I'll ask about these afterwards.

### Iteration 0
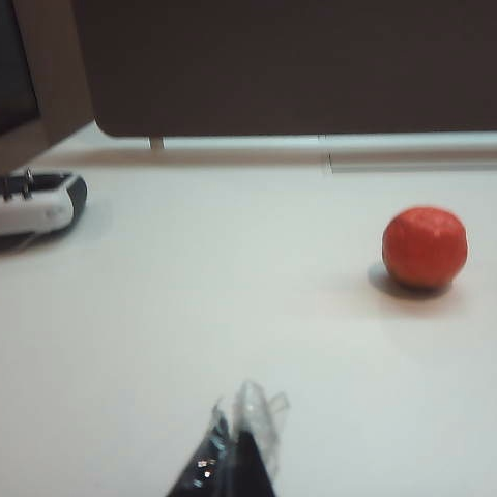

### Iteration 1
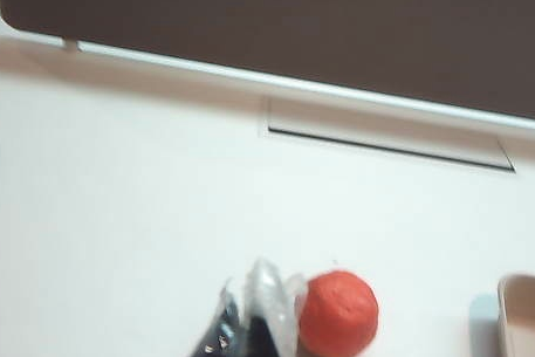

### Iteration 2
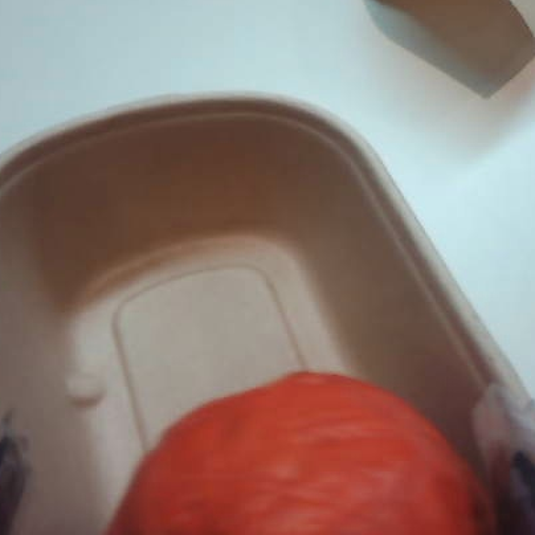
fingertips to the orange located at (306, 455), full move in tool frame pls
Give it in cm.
That's 0.9 centimeters to the right, 0.3 centimeters up and 0.2 centimeters back.
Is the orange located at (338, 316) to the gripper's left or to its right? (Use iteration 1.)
Pretty sure it's right.
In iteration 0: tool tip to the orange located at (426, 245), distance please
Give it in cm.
My estimate: 33.3 centimeters.
